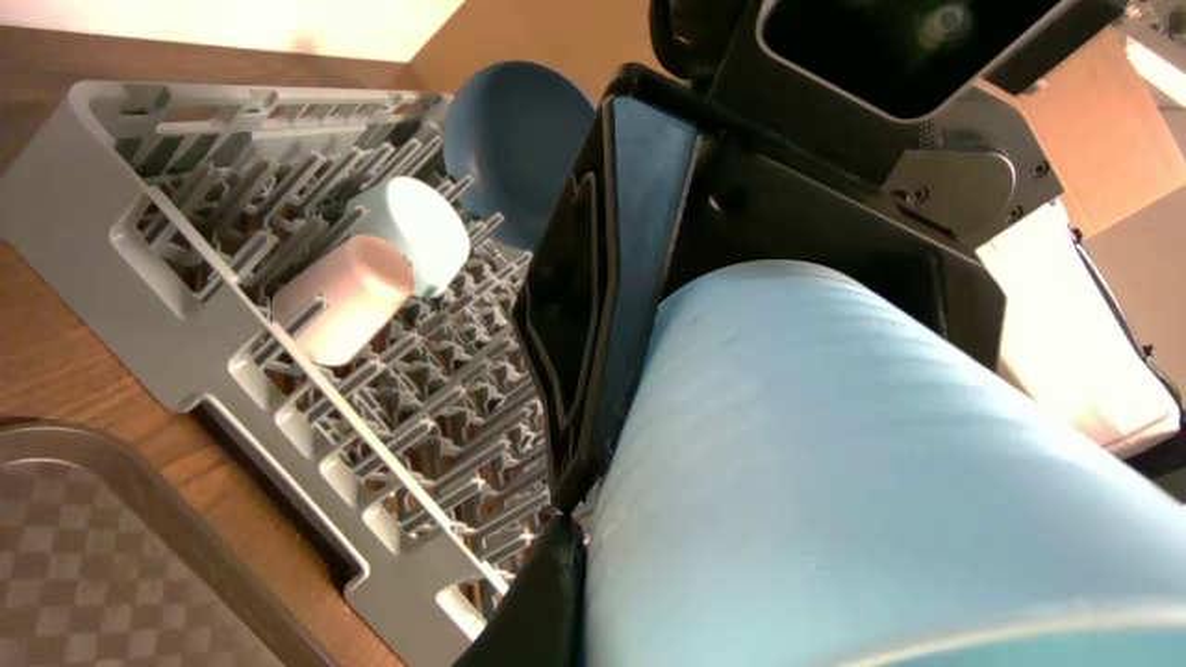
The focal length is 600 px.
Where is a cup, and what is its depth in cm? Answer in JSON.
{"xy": [360, 276], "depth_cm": 41.3}
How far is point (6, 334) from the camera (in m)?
0.323
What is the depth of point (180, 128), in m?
0.407
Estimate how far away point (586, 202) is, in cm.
12.5
